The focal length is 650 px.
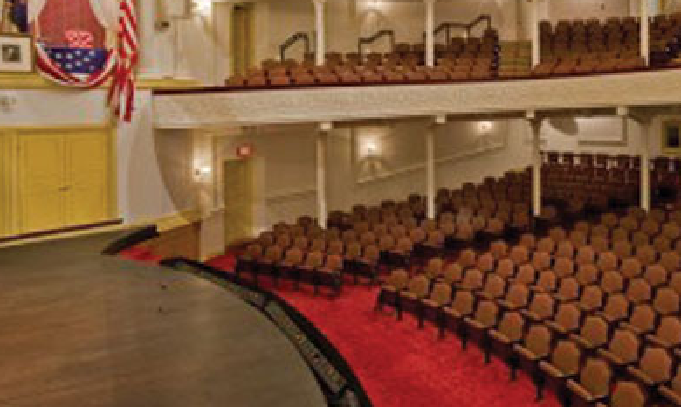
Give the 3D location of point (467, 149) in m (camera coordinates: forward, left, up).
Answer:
(21.29, -4.30, 1.83)

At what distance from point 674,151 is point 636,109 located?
304 inches

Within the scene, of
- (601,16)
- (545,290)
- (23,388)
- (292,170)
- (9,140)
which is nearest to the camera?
(23,388)

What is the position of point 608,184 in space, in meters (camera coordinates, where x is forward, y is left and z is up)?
(16.51, -7.21, 0.50)

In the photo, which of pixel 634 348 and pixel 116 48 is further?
pixel 116 48

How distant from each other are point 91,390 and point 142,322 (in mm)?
1813

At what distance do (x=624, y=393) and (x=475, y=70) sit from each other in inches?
445

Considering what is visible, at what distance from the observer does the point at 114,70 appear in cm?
1372

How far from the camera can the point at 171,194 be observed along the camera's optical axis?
49.3 ft

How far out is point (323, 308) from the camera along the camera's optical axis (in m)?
12.0

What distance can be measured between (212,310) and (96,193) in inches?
257

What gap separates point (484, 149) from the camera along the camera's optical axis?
2184 centimetres

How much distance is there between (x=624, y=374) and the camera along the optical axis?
280 inches

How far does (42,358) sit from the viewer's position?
6.88m

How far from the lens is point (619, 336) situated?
7579mm

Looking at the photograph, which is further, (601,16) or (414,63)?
(601,16)

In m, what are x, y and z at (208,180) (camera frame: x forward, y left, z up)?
(16.16, 3.06, 0.59)

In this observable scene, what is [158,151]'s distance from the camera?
14.6 m

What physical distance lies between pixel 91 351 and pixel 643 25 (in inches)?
540

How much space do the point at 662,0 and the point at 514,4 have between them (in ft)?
16.8

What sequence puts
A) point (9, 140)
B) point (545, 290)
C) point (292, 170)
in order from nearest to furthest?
point (545, 290) < point (9, 140) < point (292, 170)

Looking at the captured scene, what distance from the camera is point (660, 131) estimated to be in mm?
20423

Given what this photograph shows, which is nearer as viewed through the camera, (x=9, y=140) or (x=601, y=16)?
(x=9, y=140)
